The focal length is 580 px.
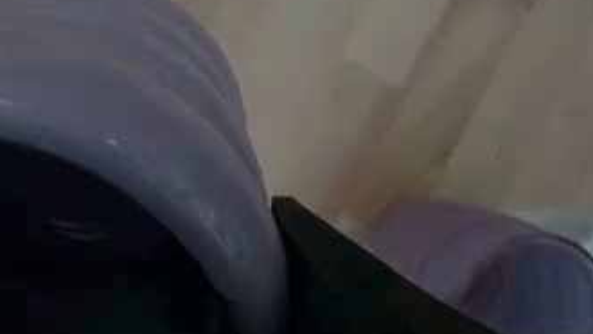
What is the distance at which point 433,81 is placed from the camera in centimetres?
35.6

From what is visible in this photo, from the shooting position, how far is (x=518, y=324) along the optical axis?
326 millimetres

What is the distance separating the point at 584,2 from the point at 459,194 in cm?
14.0

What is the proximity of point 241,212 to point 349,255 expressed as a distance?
0.054 feet

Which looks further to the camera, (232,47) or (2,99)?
(232,47)

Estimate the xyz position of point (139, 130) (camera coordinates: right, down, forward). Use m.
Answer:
(-0.020, -0.005, 0.071)

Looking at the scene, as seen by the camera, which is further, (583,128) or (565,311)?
(583,128)

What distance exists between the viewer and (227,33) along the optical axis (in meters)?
0.306

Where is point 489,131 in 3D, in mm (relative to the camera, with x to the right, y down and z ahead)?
(115, -22, 376)

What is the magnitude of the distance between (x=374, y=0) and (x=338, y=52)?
3.6 cm

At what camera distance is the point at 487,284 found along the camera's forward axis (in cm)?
35.0

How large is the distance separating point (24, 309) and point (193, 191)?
7.7cm

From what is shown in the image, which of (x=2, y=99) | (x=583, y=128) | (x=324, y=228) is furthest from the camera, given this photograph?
(x=583, y=128)

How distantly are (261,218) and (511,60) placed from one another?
32.6cm

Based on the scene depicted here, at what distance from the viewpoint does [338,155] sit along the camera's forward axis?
34.4 centimetres

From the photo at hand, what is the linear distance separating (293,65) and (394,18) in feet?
0.213

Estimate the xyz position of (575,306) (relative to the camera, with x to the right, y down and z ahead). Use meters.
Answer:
(0.131, 0.066, 0.305)

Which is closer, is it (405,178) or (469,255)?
(469,255)

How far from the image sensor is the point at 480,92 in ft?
1.207

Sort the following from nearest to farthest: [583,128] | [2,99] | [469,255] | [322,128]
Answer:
[2,99] → [469,255] → [322,128] → [583,128]

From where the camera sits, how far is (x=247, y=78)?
315 mm

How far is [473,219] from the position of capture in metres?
0.298

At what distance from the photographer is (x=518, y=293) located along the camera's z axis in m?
0.334
